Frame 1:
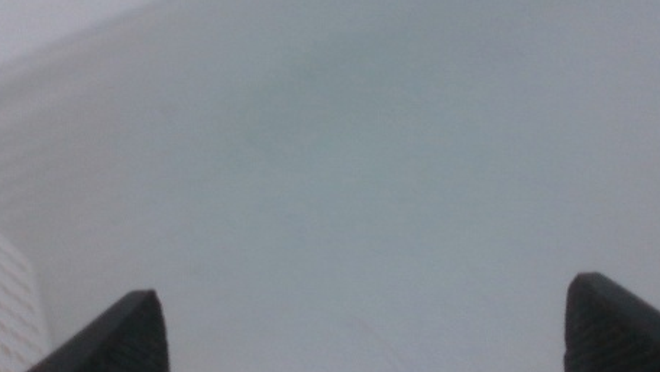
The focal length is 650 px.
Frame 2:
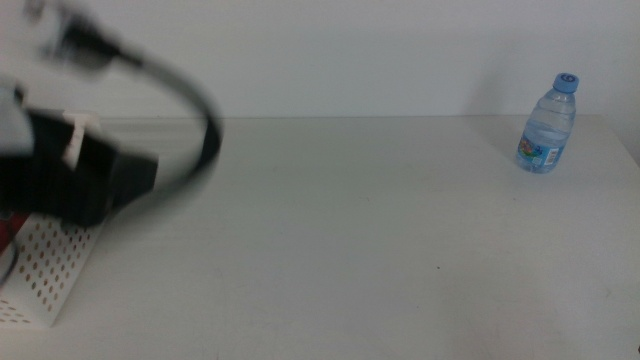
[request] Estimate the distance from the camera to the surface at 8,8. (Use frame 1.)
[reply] Around 53.1 cm.
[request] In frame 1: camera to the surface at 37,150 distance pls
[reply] Around 52.9 cm.
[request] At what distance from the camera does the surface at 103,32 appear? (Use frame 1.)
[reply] Around 58.0 cm.
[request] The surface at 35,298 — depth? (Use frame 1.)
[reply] Around 44.8 cm.
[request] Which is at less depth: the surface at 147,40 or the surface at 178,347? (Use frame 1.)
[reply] The surface at 178,347.
